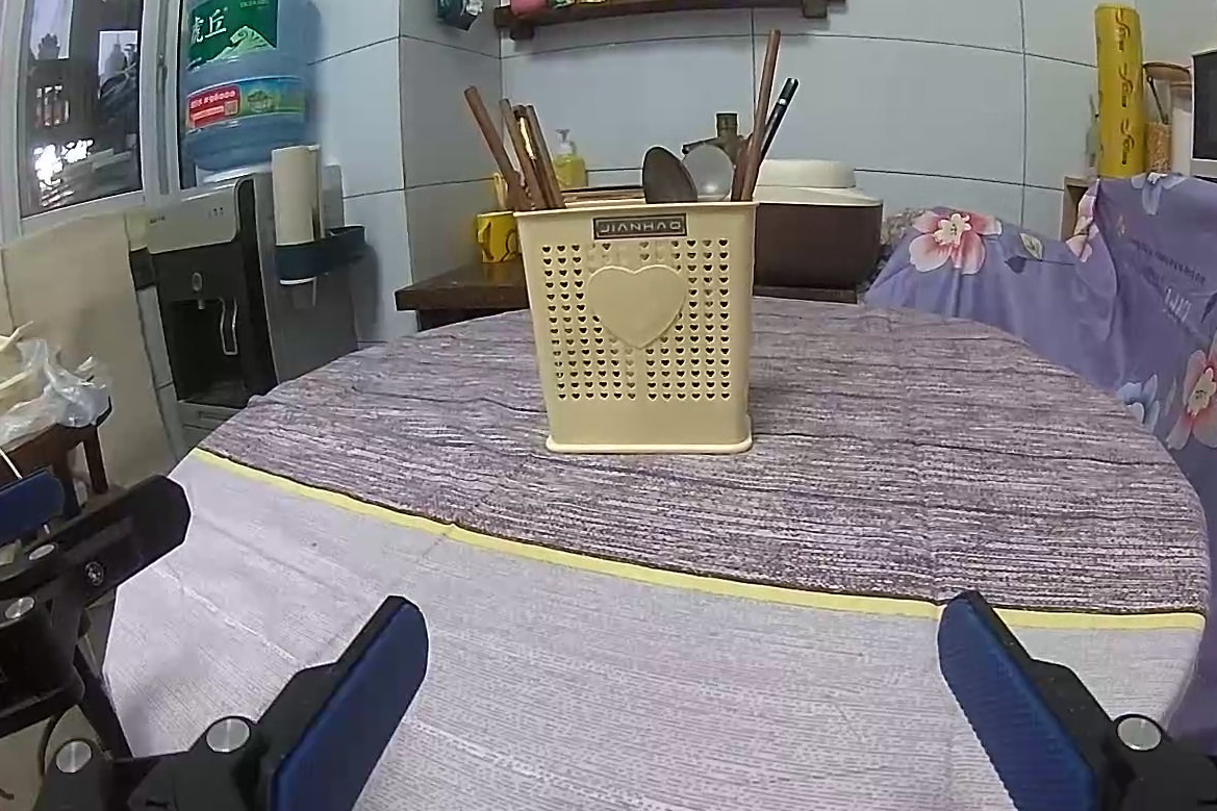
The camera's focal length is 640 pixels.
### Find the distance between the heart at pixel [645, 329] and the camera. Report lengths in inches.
14.7 in

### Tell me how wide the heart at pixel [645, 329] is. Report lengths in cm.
5.6 cm

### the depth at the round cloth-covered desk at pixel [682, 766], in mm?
183 mm

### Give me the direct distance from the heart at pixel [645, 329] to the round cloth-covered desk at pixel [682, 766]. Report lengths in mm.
250 mm

